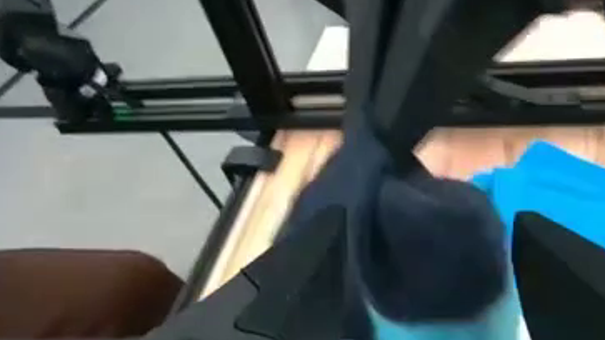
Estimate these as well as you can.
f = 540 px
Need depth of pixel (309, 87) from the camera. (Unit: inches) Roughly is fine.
Along the camera's viewing axis, pixel (309, 87) is 22in out.

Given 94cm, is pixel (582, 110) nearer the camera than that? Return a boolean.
true

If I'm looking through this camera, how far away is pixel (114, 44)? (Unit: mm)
Along the camera's viewing axis, pixel (114, 44) is 2581mm out.

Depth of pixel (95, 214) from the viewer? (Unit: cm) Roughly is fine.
Looking through the camera, pixel (95, 214) is about 176cm away.

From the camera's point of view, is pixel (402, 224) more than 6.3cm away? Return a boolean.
true

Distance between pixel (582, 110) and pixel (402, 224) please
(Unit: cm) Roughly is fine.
Straight-line distance, pixel (582, 110) to pixel (402, 224): 39cm.

